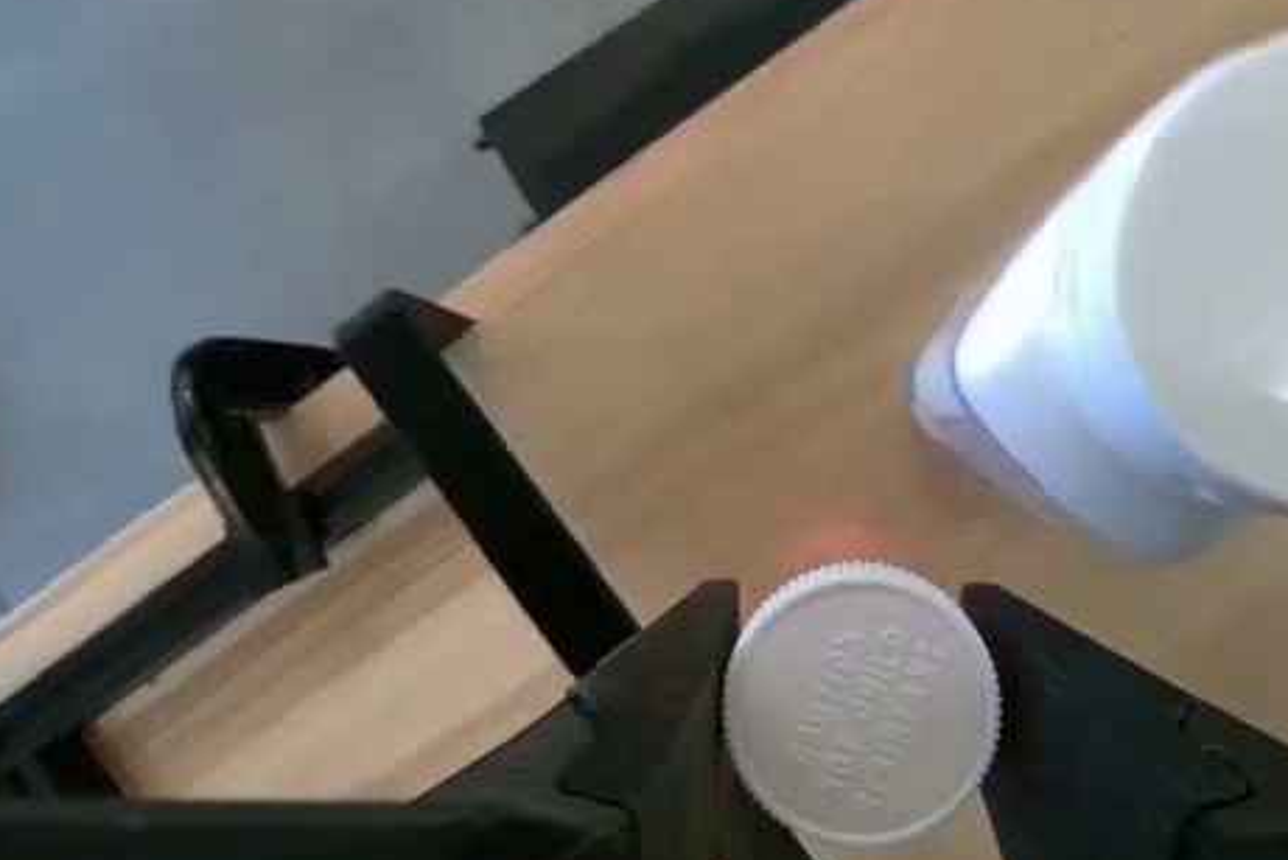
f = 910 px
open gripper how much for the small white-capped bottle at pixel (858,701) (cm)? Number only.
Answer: 2.8
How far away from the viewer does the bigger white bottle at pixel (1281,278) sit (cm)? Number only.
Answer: 7.1
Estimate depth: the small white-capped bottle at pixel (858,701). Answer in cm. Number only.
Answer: 9.0
